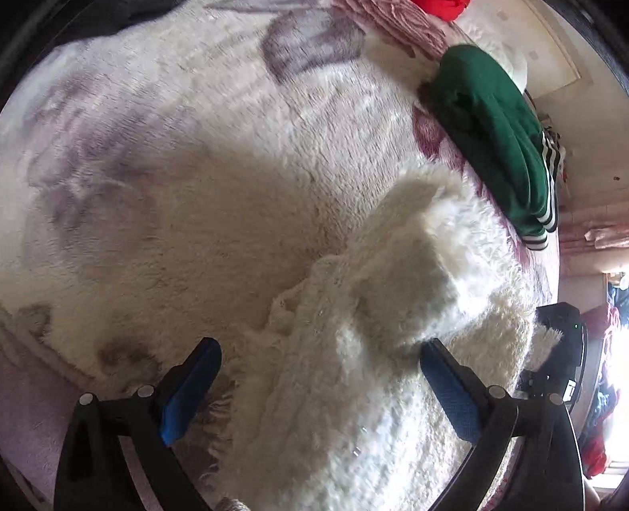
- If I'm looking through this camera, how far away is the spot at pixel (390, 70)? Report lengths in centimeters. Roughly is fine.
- 25 cm
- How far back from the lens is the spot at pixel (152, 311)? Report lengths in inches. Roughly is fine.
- 5 in
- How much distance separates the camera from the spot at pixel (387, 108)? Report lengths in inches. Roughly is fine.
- 9 in
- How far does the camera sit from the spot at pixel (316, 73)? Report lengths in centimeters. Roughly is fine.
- 20 cm
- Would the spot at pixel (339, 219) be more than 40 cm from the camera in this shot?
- no
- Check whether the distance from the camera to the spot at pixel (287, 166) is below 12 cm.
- no
